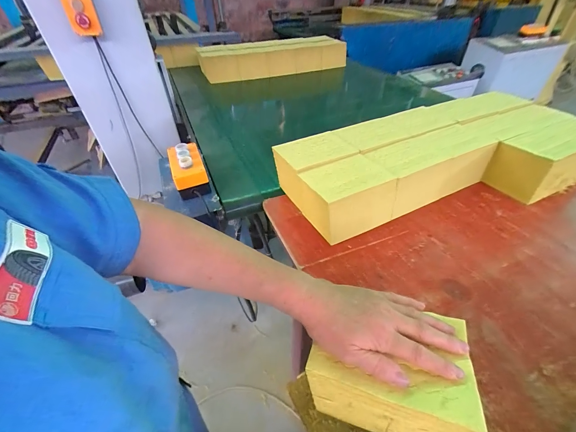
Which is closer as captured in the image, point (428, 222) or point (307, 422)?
point (428, 222)

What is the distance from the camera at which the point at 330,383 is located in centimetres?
27.3

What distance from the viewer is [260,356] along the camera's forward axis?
1.21m

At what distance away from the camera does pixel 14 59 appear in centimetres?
128.8

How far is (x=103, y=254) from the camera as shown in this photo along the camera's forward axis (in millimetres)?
262

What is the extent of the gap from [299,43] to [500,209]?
1.35 m

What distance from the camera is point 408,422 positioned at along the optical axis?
26.4 centimetres

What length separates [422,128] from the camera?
0.70 meters

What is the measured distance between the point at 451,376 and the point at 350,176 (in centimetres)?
36.4

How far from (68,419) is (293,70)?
1572 mm

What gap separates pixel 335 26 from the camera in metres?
2.23

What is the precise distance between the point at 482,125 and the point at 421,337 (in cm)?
69.4

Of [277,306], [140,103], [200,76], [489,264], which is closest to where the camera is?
[277,306]

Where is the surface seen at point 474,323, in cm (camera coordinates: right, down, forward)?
(29.0, 16.8, 41.9)

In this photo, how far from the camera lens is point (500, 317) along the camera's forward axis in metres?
0.42

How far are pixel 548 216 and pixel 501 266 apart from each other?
0.789 ft

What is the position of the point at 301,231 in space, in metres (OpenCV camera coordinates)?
(0.030, 0.034, 0.592)

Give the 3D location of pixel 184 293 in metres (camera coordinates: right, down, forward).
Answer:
(-0.530, 0.395, 1.370)

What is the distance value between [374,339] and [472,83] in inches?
96.97

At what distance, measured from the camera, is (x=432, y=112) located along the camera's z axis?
2.516ft

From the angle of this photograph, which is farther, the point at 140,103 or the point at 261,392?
the point at 261,392

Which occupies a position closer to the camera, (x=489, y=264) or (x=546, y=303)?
(x=546, y=303)

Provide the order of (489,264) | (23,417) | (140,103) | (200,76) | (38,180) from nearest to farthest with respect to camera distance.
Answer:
1. (23,417)
2. (38,180)
3. (489,264)
4. (140,103)
5. (200,76)
